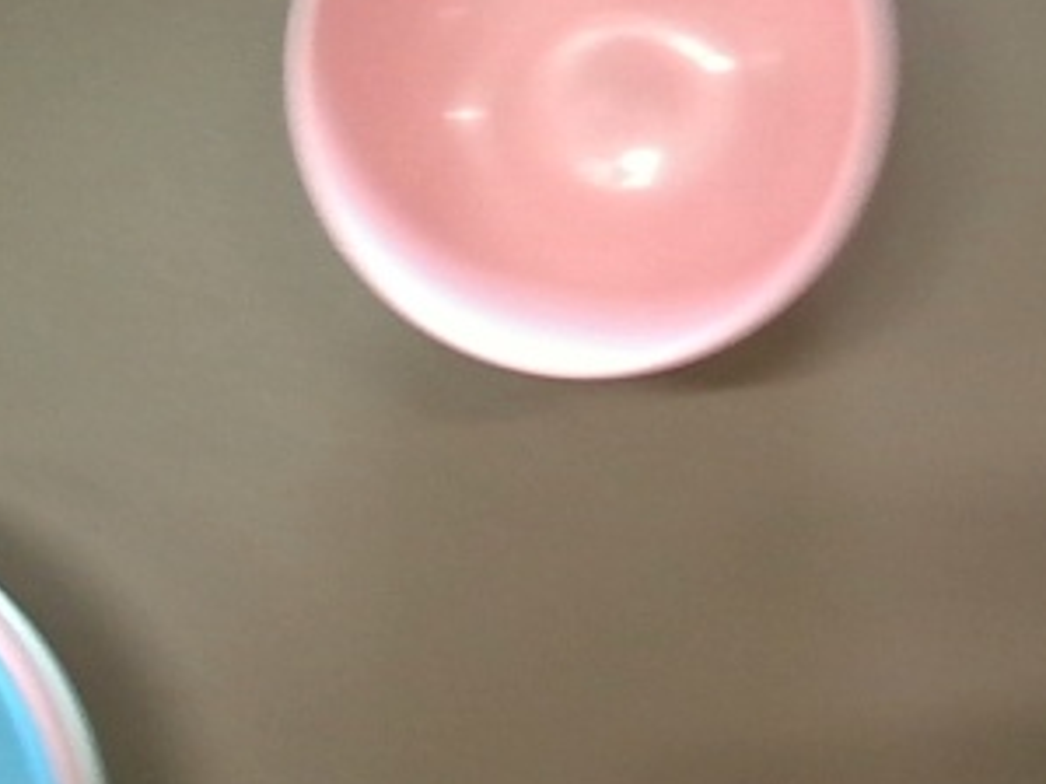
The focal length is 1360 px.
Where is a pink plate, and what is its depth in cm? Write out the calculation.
Position in the image: (592, 12)
Edge pixels: (288, 68), (893, 68)
Size in pixels = 893 - 288 = 605 px
Physical size ~ 13.9 cm
Distance from the camera = focal length * physical size / size in pixels = 1360 * 13.9 / 605 = 31.2 cm
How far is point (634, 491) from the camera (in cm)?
37.1
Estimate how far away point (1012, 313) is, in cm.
35.5
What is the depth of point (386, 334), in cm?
37.2
